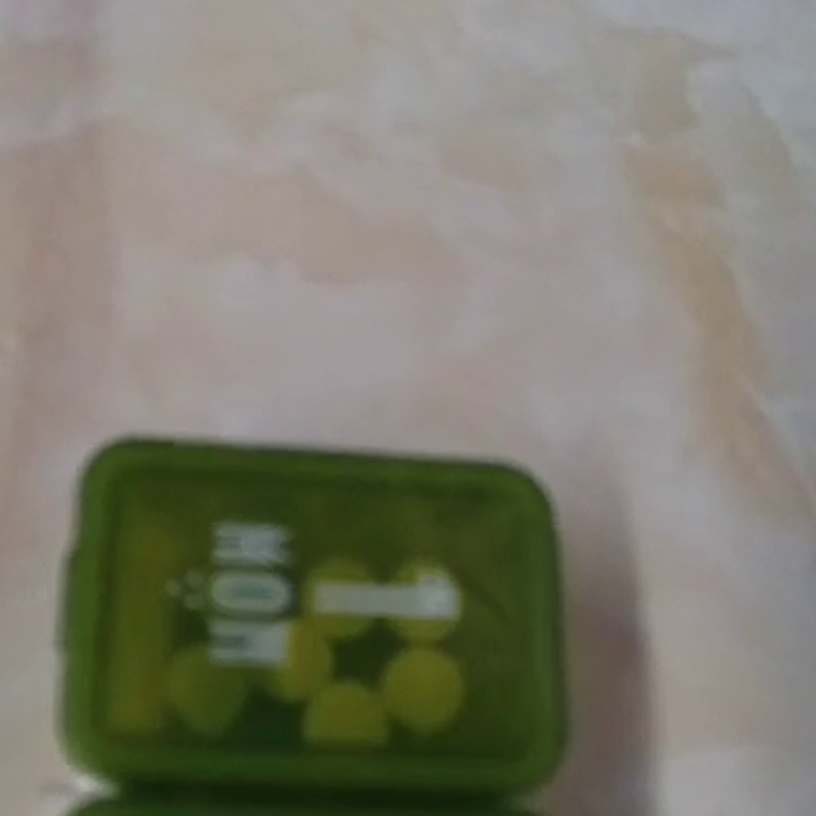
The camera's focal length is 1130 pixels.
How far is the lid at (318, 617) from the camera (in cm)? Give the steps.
Actual size ≈ 4.0 cm
Opposite edges: (68, 608), (559, 627)
Apparent size = sqrt((559 - 68)^2 + (627 - 608)^2) = 491 px
Depth = focal length * actual size / apparent size = 1130 * 4.0 / 491 = 9.2 cm
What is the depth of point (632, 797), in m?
0.11
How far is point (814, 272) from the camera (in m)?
0.13
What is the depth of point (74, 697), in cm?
8.6
